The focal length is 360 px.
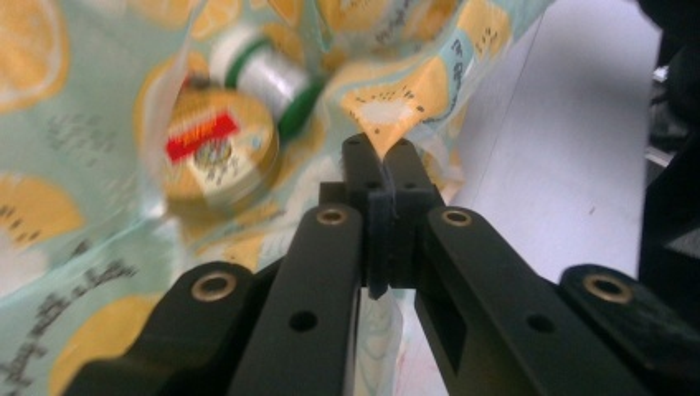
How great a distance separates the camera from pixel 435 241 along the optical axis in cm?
7.7

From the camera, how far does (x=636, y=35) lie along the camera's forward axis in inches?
12.50

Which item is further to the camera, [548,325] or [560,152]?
[560,152]

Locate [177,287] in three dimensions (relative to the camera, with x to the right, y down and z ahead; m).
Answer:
(-0.030, 0.016, 0.062)

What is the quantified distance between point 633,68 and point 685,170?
4.59 inches

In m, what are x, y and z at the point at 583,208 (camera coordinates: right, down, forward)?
(0.156, 0.008, 0.235)

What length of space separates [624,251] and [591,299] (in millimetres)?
212

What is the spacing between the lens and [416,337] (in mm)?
181

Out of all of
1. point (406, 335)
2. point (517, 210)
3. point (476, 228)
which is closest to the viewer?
point (476, 228)

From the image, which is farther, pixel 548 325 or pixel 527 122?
pixel 527 122

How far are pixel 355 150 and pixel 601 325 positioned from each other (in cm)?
7.8

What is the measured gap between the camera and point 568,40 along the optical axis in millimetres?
306

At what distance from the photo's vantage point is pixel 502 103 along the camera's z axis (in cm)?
26.8

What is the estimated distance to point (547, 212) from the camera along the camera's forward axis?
0.755 feet

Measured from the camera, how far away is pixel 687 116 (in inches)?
10.53

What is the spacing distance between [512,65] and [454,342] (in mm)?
276

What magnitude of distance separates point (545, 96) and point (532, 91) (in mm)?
11

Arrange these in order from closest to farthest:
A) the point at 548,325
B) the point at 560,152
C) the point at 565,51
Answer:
the point at 548,325, the point at 560,152, the point at 565,51

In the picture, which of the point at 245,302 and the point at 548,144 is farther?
the point at 548,144

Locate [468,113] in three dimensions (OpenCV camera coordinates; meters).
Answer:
(0.087, -0.061, 0.260)

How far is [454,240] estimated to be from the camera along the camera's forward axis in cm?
7.5

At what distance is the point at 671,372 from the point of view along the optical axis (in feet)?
0.158

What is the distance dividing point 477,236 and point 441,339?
0.077ft
